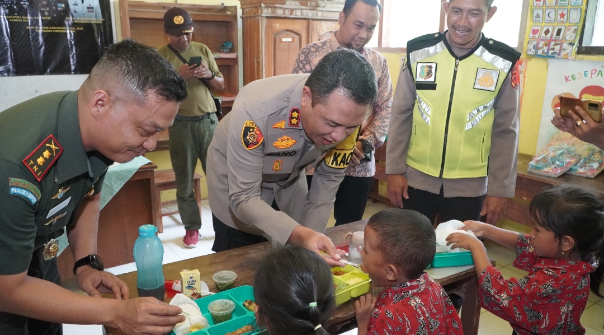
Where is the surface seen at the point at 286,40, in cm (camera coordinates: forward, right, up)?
(441, -16, 127)

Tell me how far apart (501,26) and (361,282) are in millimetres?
3241

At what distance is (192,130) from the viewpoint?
151 inches

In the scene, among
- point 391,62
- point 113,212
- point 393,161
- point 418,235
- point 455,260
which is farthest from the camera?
point 391,62

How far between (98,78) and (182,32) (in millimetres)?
2707

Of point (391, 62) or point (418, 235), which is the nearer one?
point (418, 235)

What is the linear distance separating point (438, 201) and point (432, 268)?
0.65 meters

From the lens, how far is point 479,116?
6.93 ft

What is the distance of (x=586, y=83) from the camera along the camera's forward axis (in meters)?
3.16

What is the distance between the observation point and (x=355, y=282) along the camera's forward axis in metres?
1.45

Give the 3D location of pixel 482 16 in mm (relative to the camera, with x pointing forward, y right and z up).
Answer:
(2037, 834, 697)

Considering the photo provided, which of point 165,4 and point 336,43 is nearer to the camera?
point 336,43

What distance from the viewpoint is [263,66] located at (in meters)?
4.38

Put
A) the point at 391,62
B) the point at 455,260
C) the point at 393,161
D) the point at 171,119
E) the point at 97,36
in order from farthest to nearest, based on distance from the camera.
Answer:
the point at 391,62 > the point at 97,36 > the point at 393,161 > the point at 455,260 > the point at 171,119

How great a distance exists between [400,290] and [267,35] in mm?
3441

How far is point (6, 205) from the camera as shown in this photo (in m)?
0.98

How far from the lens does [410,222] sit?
1.42m

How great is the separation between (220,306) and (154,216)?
2.29 metres

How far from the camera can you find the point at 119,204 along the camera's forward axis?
3.26 metres

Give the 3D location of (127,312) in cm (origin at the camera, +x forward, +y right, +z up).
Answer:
(108, -43, -36)

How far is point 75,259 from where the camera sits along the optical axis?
59.3 inches

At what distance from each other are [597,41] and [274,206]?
2.69 m

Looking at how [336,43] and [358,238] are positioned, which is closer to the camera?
[358,238]
